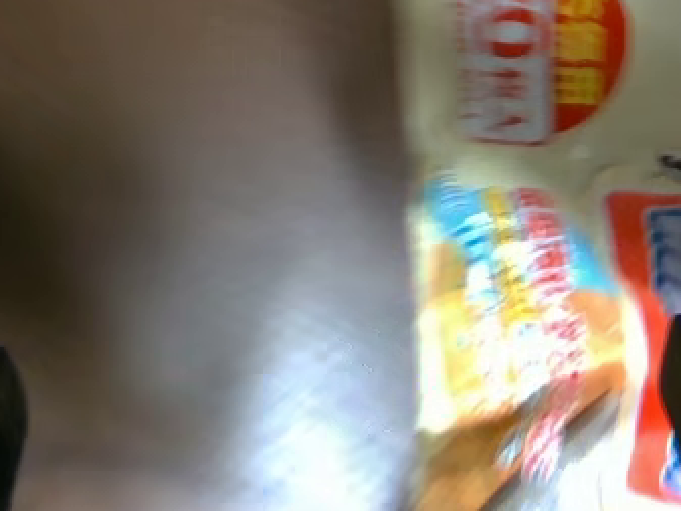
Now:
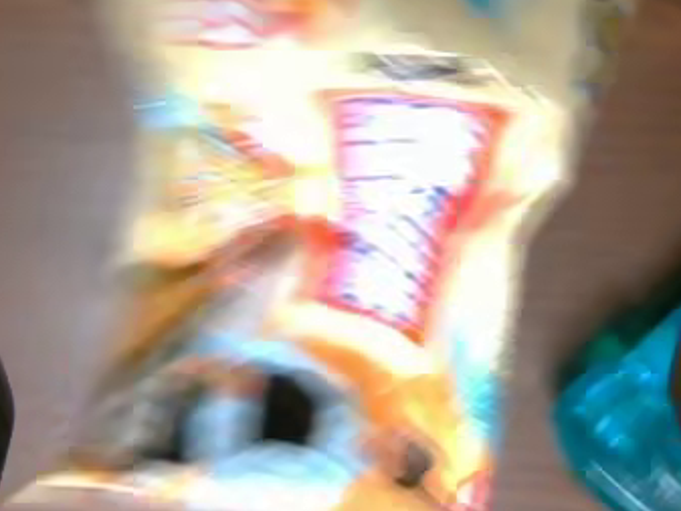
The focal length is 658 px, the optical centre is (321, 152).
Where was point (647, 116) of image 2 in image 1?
out of view
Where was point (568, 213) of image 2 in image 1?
out of view
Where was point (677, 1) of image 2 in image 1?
out of view
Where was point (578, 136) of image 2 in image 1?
out of view
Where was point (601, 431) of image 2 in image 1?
out of view
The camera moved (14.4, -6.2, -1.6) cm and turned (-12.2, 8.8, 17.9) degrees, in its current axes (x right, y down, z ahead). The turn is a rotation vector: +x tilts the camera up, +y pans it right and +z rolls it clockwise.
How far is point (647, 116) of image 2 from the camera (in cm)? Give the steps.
Same point in image 1: out of view, so can't triangulate
Estimated depth: about 18.6 cm
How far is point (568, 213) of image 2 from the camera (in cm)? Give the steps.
Same point in image 1: out of view, so can't triangulate
Estimated depth: about 19.5 cm
